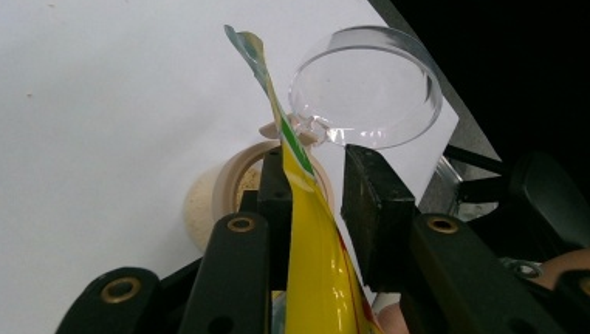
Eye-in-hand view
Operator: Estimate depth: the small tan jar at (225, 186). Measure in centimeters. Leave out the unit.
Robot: 19
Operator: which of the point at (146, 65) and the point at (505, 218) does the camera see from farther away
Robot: point at (505, 218)
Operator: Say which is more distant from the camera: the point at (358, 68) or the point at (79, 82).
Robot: point at (79, 82)
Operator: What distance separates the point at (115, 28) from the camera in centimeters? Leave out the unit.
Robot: 26
